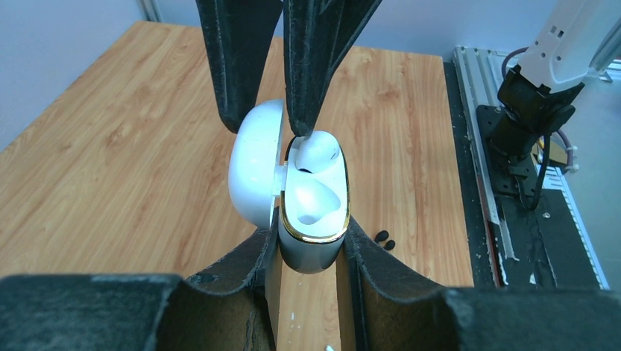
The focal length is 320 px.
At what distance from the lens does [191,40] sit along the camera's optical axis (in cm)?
71.1

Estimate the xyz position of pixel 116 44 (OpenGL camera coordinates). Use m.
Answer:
(-0.415, 0.282, -0.692)

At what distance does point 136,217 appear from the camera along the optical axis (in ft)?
1.43

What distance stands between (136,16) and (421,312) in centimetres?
91.0

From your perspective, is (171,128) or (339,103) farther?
(339,103)

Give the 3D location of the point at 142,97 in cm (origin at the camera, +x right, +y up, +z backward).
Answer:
(-30.5, 14.3, -58.9)

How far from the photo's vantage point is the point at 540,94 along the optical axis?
0.41m

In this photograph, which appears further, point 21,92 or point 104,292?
point 21,92

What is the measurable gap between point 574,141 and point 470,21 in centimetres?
32.5

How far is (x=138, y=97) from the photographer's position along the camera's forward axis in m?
0.59

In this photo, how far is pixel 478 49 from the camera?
722 millimetres

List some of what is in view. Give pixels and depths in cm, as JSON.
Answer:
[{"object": "open white charging case", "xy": [314, 220], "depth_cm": 10.0}, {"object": "lid", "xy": [253, 164], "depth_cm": 9.3}]

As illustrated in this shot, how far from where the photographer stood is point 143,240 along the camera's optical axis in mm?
416

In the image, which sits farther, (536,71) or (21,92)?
(21,92)

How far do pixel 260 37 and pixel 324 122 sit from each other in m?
0.44

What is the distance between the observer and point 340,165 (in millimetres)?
113

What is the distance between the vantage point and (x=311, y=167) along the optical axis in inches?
4.33

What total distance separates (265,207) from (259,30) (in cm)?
7.4
